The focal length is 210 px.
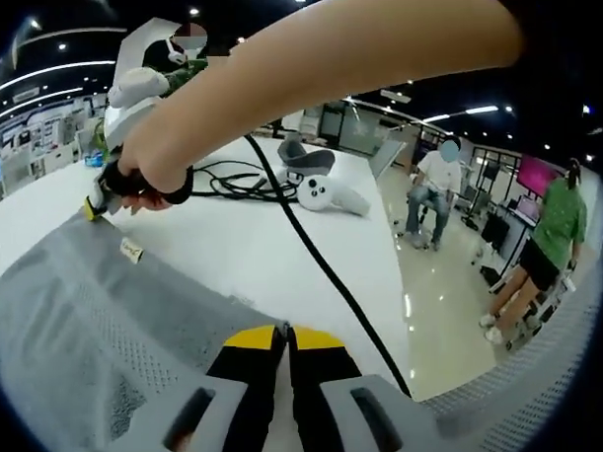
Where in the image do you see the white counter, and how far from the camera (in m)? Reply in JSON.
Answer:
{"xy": [240, 248], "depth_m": 0.234}

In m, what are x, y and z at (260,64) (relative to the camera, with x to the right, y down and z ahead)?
(-0.016, -0.066, 0.065)

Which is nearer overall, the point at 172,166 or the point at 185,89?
the point at 185,89

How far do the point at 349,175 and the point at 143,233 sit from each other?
2.126 feet

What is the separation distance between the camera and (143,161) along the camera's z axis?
106 millimetres

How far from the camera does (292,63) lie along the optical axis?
63 mm

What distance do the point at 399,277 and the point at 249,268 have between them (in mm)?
181

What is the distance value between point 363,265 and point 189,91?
0.245 meters

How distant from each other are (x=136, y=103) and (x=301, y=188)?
29.8cm

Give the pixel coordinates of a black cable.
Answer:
(314, 252)

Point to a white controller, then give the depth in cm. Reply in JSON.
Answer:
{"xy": [324, 193], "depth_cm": 35.8}

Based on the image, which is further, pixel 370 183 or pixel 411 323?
pixel 411 323

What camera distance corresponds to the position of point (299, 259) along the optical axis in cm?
23.8

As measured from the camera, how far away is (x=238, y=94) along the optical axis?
2.89 inches

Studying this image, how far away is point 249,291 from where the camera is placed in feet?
0.588

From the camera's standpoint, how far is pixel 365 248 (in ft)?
0.941

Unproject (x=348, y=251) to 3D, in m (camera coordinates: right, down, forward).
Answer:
(0.063, 0.033, 0.272)

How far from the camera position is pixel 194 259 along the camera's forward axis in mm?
199

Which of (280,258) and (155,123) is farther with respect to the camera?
(280,258)

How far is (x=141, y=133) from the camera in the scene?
99mm
